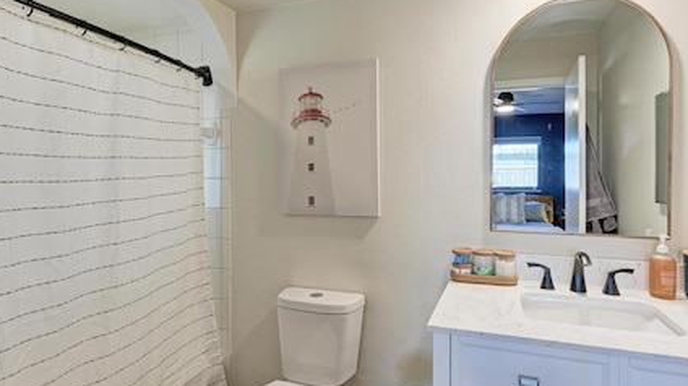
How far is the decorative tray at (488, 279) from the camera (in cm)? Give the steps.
Edge pixels: (450, 278), (517, 282)
Real span ≈ 25.7 cm
Apparent span = √((517 - 450)² + (282 - 278)²) = 67 px
Focal length ≈ 370 px
Distance = focal length · real span / apparent span = 370 · 25.7 / 67 = 141.9 cm
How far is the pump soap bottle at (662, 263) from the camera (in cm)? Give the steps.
Edge pixels: (662, 233), (662, 299)
Real span ≈ 22.1 cm
Apparent span = 299 - 233 = 66 px
Distance = focal length · real span / apparent span = 370 · 22.1 / 66 = 123.9 cm
